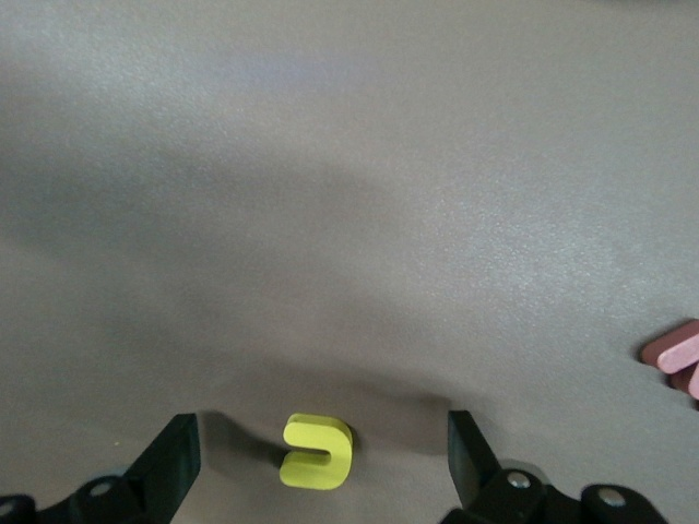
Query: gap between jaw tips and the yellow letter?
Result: 2.3cm
